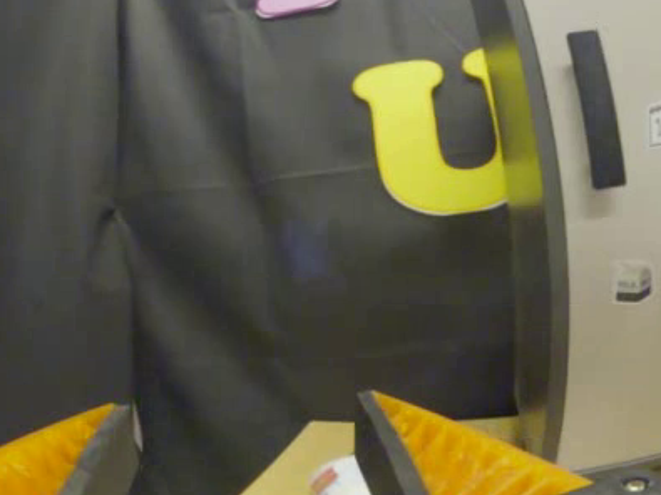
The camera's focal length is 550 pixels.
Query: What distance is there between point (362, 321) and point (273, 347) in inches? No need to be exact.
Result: 8 inches
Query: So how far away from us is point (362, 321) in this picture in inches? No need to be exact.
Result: 42 inches
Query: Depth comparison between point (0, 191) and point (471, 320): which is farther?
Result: point (471, 320)
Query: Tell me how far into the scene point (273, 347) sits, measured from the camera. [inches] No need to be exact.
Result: 44 inches
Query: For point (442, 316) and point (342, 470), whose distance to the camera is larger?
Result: point (442, 316)
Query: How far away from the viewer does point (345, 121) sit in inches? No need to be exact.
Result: 40 inches
